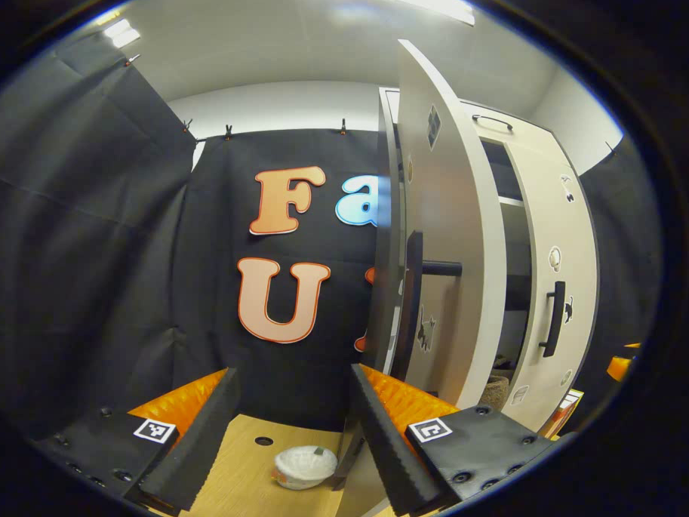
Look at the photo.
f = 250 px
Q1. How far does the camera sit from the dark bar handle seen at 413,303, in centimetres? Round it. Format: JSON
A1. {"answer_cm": 14}

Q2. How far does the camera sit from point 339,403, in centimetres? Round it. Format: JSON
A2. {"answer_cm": 73}

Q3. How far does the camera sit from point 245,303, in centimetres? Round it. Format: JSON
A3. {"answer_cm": 79}

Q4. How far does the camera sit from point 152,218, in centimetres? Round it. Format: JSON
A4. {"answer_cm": 61}

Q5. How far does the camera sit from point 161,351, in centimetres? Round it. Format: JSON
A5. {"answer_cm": 58}

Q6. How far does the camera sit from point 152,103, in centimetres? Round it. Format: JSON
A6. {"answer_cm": 49}

